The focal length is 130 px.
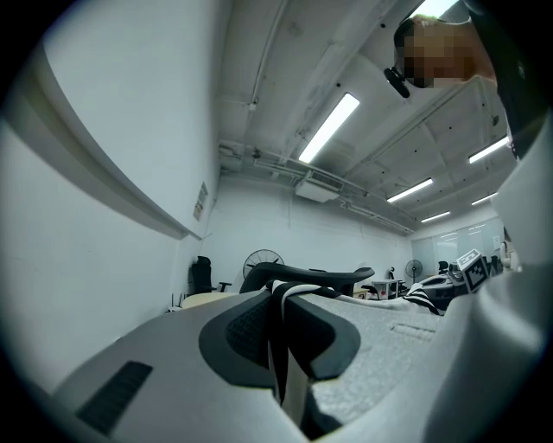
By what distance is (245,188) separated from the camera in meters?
2.933

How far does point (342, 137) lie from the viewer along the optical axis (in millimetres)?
2110

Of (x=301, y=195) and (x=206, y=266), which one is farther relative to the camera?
(x=301, y=195)

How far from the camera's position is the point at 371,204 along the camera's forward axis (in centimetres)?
394.9

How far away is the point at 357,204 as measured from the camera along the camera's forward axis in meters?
3.687

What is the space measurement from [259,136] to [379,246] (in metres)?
5.108

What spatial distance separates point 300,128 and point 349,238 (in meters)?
3.193

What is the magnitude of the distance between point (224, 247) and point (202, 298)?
1387 millimetres

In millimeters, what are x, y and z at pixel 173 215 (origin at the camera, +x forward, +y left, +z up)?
(1077, 1010, 65)

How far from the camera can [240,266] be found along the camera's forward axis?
245.0 cm

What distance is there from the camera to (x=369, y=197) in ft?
12.333

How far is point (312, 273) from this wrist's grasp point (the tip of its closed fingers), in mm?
115

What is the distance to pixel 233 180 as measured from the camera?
2.880 metres

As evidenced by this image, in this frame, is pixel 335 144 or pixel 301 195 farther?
pixel 301 195

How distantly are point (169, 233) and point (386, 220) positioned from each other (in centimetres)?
554.8

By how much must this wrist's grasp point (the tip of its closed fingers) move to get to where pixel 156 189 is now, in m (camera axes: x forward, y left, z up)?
(0.648, 0.906, 0.297)

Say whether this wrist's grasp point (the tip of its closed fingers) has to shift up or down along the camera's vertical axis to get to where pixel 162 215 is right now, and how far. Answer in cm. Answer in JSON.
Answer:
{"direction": "up", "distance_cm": 11.9}

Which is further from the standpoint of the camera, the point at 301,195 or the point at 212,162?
the point at 301,195

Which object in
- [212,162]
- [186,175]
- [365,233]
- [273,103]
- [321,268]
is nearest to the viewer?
[186,175]

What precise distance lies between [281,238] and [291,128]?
2.194 meters

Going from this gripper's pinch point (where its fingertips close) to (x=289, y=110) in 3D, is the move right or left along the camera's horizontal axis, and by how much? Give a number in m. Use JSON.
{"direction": "right", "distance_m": 0.191}

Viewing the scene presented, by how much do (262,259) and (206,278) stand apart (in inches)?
42.08

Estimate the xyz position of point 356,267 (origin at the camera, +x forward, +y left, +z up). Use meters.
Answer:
(3.380, -2.331, -1.331)

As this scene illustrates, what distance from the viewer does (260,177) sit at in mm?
3078

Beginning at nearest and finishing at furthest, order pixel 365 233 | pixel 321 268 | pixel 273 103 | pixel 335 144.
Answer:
pixel 273 103, pixel 335 144, pixel 321 268, pixel 365 233

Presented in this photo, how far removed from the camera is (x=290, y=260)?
2.833m

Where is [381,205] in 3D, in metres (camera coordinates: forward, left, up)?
(4.010, -3.816, 0.622)
